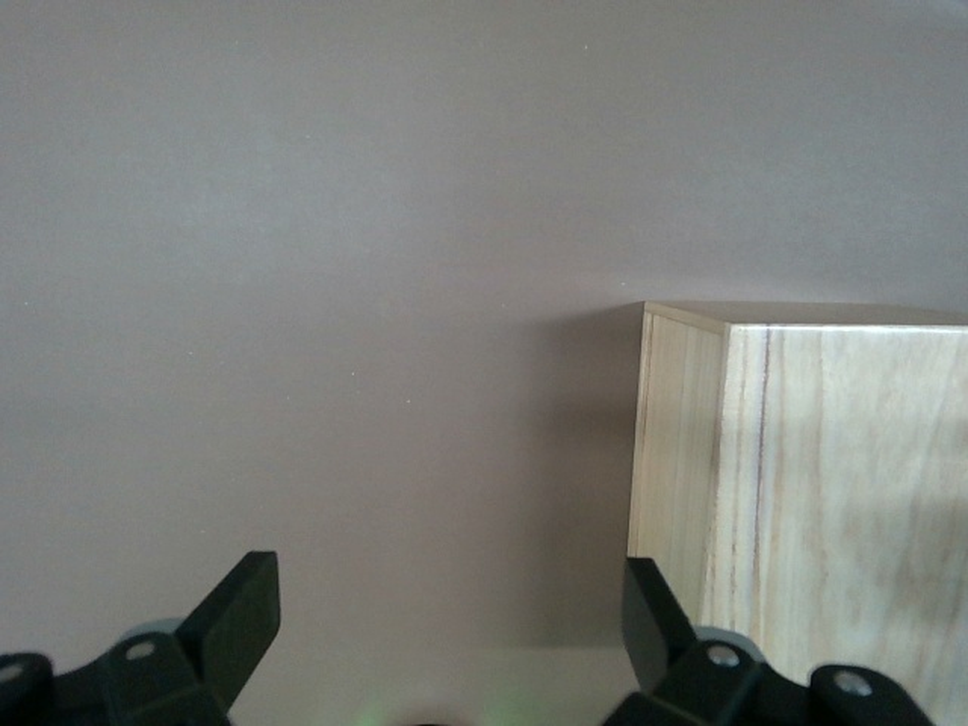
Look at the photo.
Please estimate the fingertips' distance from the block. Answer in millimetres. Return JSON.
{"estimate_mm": 365}

